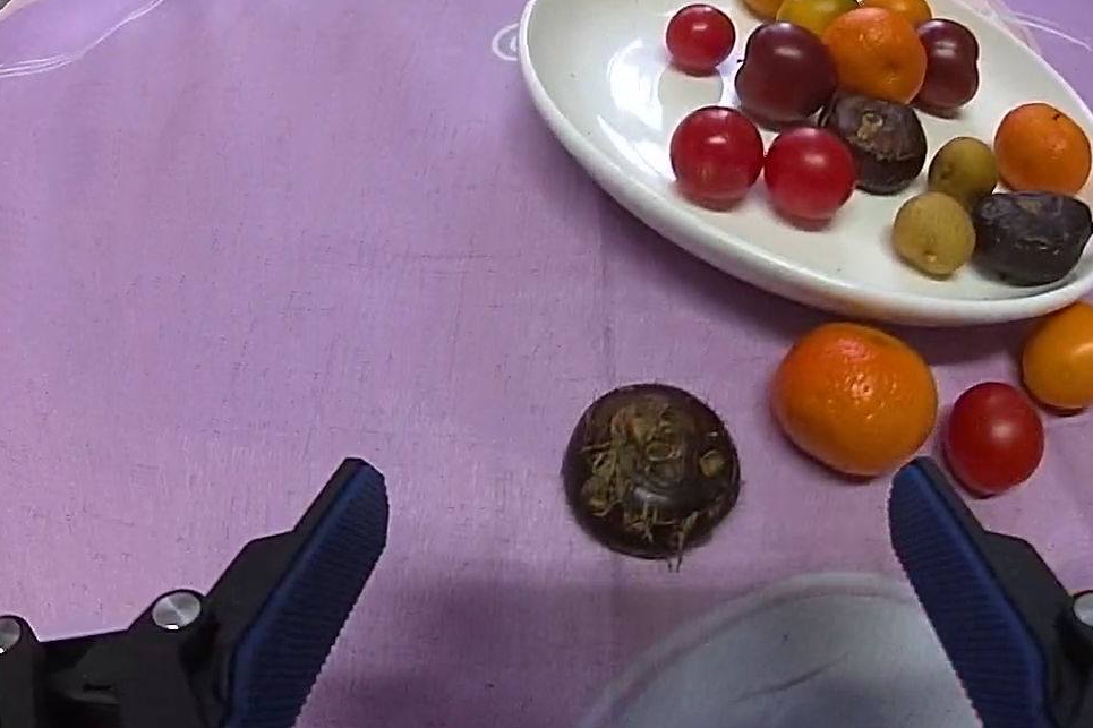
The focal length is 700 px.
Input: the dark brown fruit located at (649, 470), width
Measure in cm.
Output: 4.1 cm
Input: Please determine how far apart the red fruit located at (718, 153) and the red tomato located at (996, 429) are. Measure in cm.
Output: 11.8 cm
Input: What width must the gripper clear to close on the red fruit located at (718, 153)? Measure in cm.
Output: 3.0 cm
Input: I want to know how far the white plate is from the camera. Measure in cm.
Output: 26.9 cm
